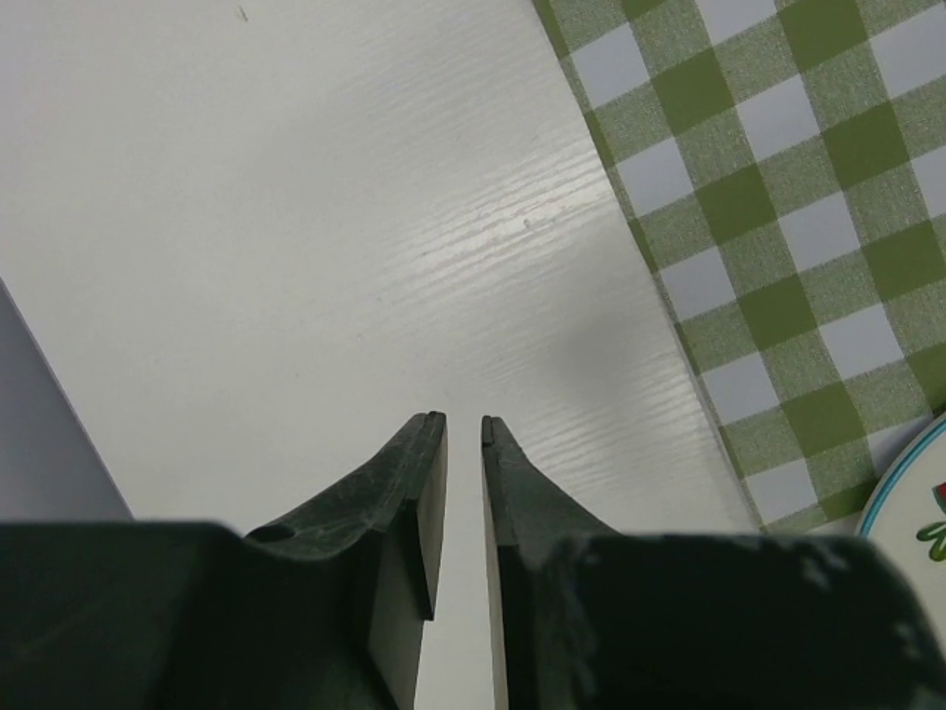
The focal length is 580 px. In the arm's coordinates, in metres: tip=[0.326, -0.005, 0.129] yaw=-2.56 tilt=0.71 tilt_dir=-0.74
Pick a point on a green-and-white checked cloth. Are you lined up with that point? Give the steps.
Green-and-white checked cloth: pixel (770, 132)
Where the gripper would land if lowered vertically: (524, 344)
Offset right in the picture ≈ 0.094 m
Offset up in the picture ≈ 0.089 m
Picture right, in the arm's axes = (cos(yaw), sin(yaw)) = (cos(-2.56), sin(-2.56)) = (-0.836, -0.549)
Picture up, in the arm's axes = (-sin(yaw), cos(yaw)) = (0.549, -0.836)
Move = offset right * picture right + offset up * picture up = 0.094 * (-0.836, -0.549) + 0.089 * (0.549, -0.836) = (-0.030, -0.126) m
Target = tip + move = (0.326, -0.005) + (-0.030, -0.126) = (0.296, -0.131) m
Length of the move = sqrt((-0.030)^2 + (-0.126)^2) = 0.130 m
Lined up (within 0.02 m)? 0.130 >= 0.02, so no
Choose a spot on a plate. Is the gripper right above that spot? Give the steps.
Plate: pixel (905, 514)
Where the gripper would land if lowered vertically: (524, 344)
Offset right in the picture ≈ 0.162 m
Offset up in the picture ≈ -0.063 m
Picture right, in the arm's axes = (cos(yaw), sin(yaw)) = (cos(-2.56), sin(-2.56)) = (-0.836, -0.549)
Picture up, in the arm's axes = (-sin(yaw), cos(yaw)) = (0.549, -0.836)
Move = offset right * picture right + offset up * picture up = 0.162 * (-0.836, -0.549) + (-0.063) * (0.549, -0.836) = (-0.170, -0.036) m
Target = tip + move = (0.326, -0.005) + (-0.170, -0.036) = (0.156, -0.041) m
Length of the move = sqrt((-0.170)^2 + (-0.036)^2) = 0.174 m
Lined up (within 0.02 m)? 0.174 >= 0.02, so no
